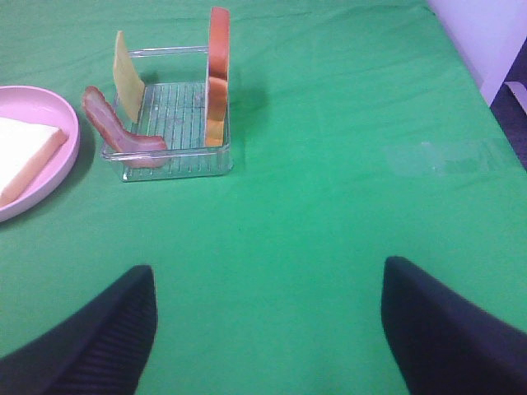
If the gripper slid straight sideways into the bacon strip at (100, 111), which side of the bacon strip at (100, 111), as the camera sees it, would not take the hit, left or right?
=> left
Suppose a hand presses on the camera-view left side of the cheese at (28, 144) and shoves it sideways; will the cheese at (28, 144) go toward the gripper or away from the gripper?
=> toward the gripper
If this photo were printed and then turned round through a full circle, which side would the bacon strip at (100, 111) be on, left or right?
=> left
